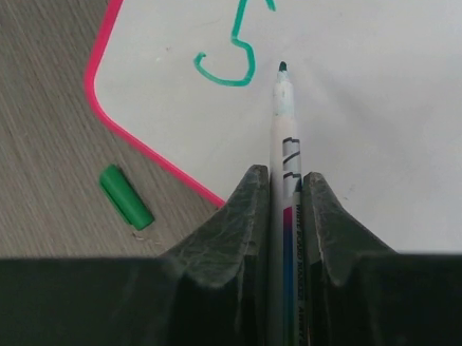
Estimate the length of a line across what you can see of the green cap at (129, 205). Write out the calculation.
Physical size ≈ 4.1 cm
Edges: (105, 170), (145, 227)
Size in the image = √((145 − 105)² + (227 − 170)²) = 70 px
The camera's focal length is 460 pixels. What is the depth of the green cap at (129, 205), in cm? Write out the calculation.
Depth = focal length × physical size / size in the image = 460 × 4.1 / 70 = 26.9 cm
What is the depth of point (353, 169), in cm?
21.9
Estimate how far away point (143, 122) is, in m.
0.26
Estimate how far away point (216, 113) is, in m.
0.23
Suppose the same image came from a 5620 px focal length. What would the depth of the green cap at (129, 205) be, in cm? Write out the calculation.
Depth = focal length × physical size / size in the image = 5620 × 4.1 / 70 = 329.2 cm
